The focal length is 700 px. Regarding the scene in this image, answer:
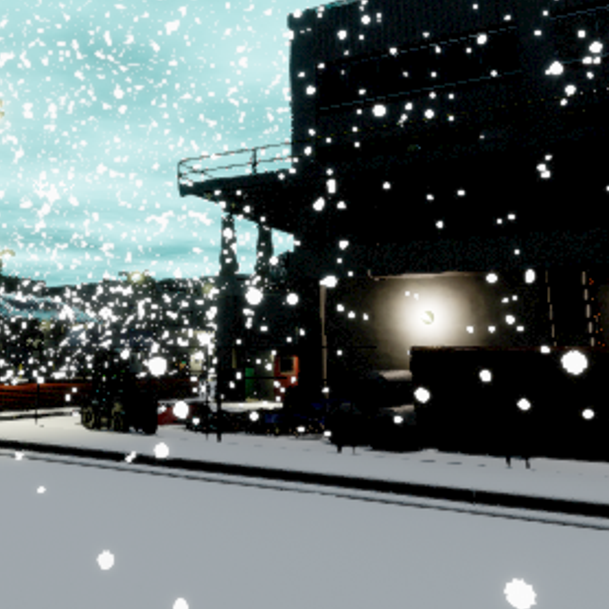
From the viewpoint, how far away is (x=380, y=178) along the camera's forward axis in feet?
78.6

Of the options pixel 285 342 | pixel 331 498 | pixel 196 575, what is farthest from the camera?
pixel 285 342

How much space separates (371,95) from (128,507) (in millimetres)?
18501

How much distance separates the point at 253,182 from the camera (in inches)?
903

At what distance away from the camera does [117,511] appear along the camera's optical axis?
10316 mm

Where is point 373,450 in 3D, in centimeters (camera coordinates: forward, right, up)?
(1768, 138, -315)

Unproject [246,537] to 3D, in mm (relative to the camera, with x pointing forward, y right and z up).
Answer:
(9240, -815, -2734)

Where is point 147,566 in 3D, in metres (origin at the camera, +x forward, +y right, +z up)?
(7.78, -1.71, -2.65)

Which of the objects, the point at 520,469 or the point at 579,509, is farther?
the point at 520,469

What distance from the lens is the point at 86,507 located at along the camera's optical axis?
10.5 meters

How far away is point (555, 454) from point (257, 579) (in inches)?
320

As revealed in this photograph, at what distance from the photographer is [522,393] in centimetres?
1437

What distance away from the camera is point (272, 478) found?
43.1 ft

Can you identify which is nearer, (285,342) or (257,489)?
(257,489)

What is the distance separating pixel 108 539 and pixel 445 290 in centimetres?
1669

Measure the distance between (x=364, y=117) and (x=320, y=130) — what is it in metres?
1.69

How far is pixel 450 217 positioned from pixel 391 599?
58.2 feet

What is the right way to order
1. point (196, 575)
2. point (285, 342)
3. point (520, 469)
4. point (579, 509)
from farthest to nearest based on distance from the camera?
point (285, 342)
point (520, 469)
point (579, 509)
point (196, 575)

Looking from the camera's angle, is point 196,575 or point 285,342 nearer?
point 196,575

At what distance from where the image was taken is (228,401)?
113 feet

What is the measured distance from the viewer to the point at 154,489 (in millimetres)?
12106

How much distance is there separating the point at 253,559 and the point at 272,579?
2.37ft

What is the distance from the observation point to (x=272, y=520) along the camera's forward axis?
1031 cm
